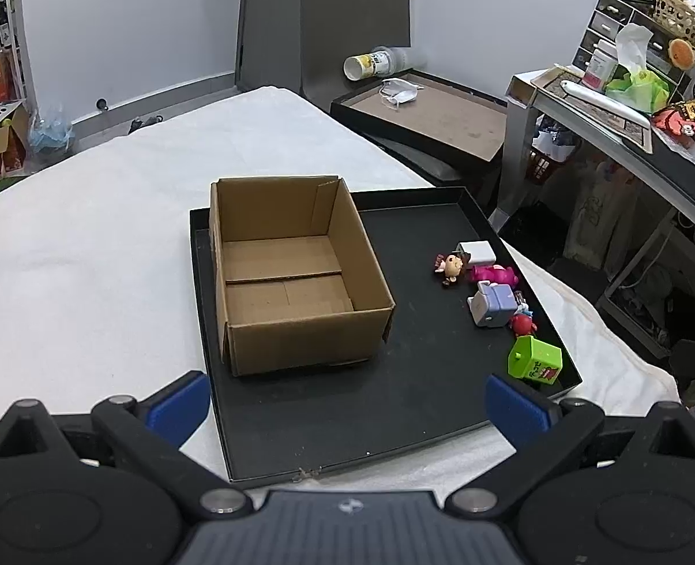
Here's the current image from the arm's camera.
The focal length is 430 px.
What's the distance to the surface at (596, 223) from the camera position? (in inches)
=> about 31.8 in
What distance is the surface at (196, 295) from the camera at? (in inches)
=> about 17.7 in
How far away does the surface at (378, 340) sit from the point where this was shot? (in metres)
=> about 0.415 m
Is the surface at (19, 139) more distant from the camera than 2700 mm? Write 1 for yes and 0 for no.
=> 0
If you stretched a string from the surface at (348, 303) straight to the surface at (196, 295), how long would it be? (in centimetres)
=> about 17.0 cm
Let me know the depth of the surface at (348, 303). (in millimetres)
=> about 490 mm
